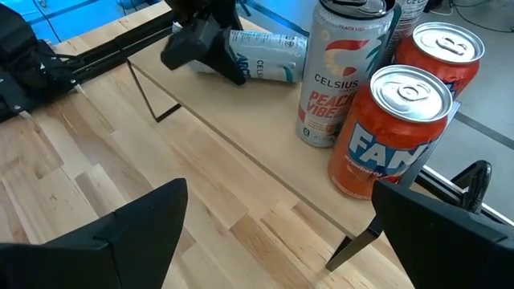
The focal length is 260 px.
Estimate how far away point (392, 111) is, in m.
0.17
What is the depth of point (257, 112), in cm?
32.8
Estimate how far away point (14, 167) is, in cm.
44.9
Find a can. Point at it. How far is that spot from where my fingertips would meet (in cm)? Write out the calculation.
Where the fingertips would meet: at (287, 188), depth ≈ 10.9 cm
Can: at (395, 123), depth ≈ 17.1 cm
Ahead = object depth - fingertip depth = 17.1 - 10.9 = 6.2 cm
Right of the fingertips ≈ 7.7 cm
Down from the fingertips ≈ -3.2 cm
Straight-line distance = √(ahead² + right² + down²) = √(6.2² + 7.7² + (-3.2)²) = 10.4 cm
